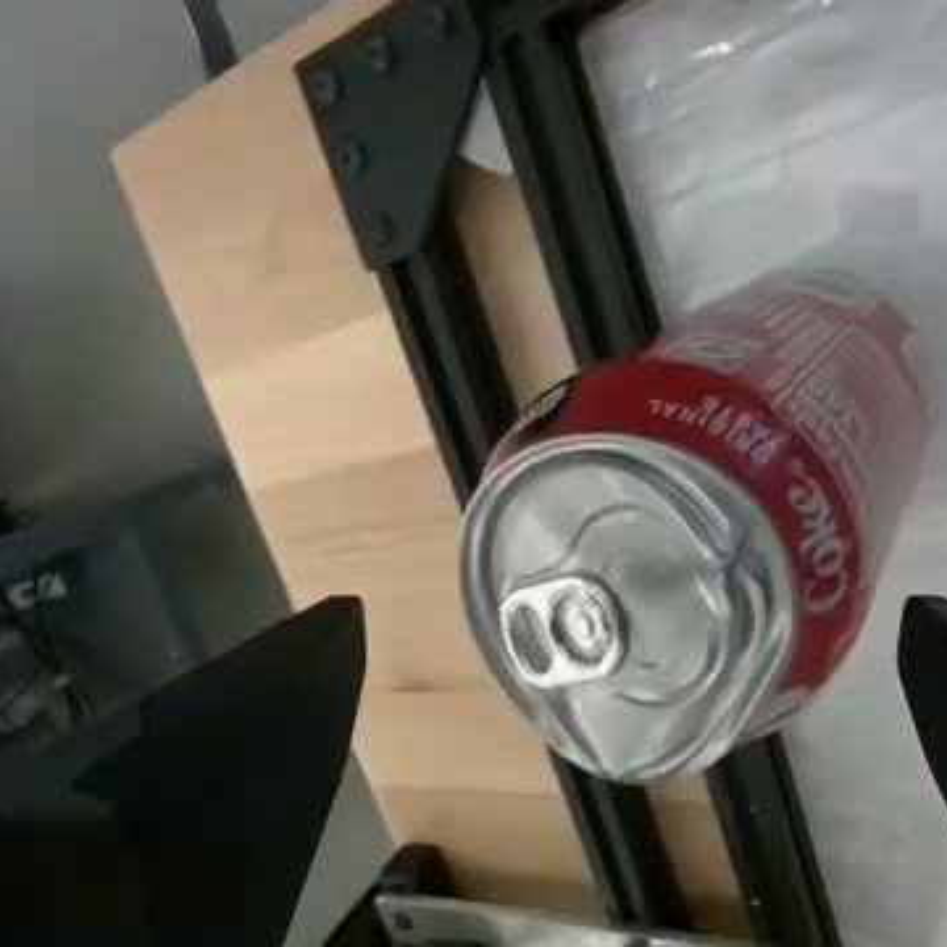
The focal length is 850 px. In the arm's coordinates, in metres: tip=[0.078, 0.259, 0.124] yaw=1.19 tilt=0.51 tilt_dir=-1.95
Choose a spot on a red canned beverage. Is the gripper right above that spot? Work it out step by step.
Red canned beverage: pixel (682, 516)
Spot straight below the gripper: (643, 612)
Error right in the picture ≈ 0.004 m
Error up in the picture ≈ 0.014 m
Picture right, in the arm's axes = (cos(yaw), sin(yaw)) = (cos(1.19), sin(1.19)) = (0.372, 0.928)
Picture up, in the arm's axes = (-sin(yaw), cos(yaw)) = (-0.928, 0.372)
Move = error right × picture right + error up × picture up = 0.004 × (0.372, 0.928) + 0.014 × (-0.928, 0.372) = (-0.012, 0.009) m
Target = tip + move = (0.078, 0.259) + (-0.012, 0.009) = (0.066, 0.268) m
Length of the move = √((-0.012)² + 0.009²) = 0.015 m
Lined up (within 0.02 m)? 0.015 < 0.02, so yes
